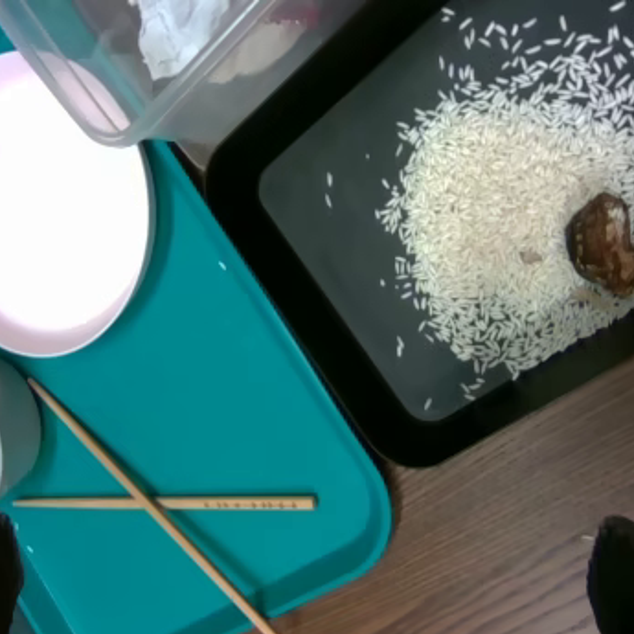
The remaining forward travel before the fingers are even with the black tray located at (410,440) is 0.187 m.
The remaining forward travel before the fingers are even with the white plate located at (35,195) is 0.314 m.
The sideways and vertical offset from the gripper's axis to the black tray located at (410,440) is 0.055 m to the right and 0.110 m down.
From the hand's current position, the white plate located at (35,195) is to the left.
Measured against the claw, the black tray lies right.
